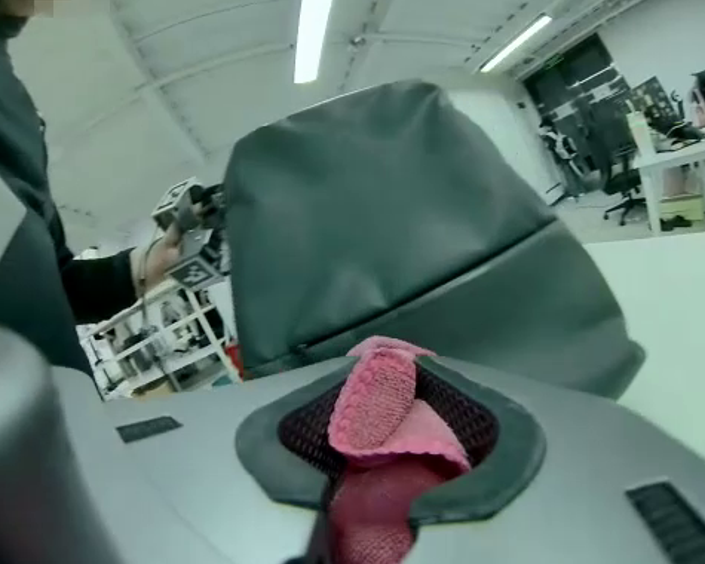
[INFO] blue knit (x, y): not visible
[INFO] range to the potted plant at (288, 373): no potted plant in this image
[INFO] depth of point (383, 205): 18.1 centimeters
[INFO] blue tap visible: N
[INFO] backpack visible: Y
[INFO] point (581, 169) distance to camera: 235.7 centimeters
